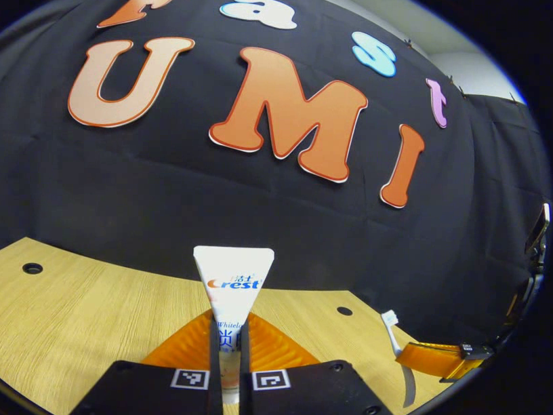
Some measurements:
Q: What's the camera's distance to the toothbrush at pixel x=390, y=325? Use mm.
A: 521 millimetres.
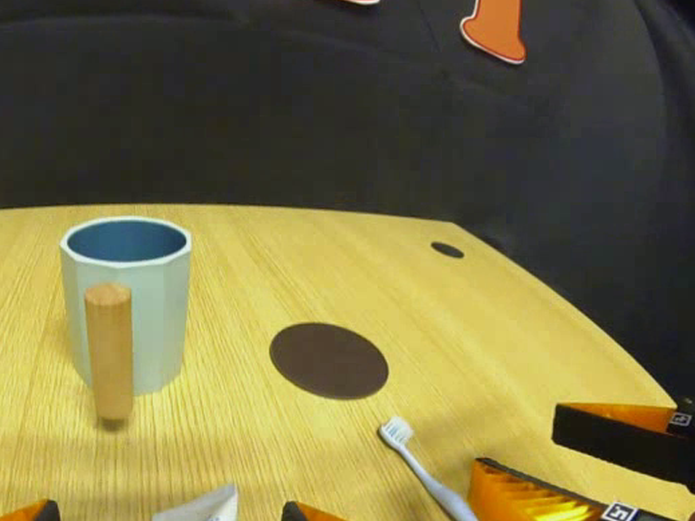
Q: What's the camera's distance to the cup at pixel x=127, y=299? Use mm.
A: 172 millimetres.
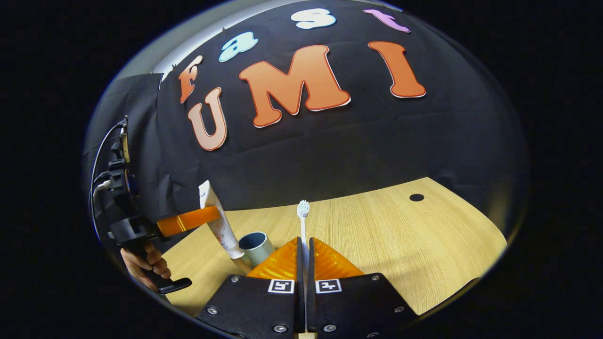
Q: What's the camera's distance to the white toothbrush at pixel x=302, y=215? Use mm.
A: 169 millimetres.
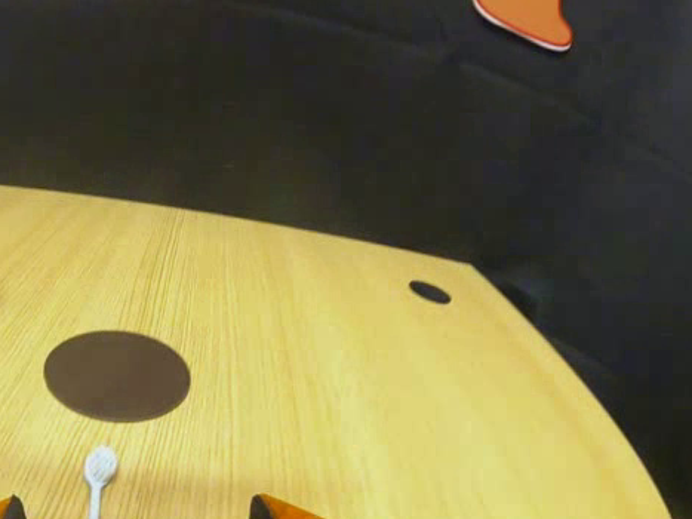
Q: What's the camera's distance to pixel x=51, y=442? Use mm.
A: 167 millimetres.
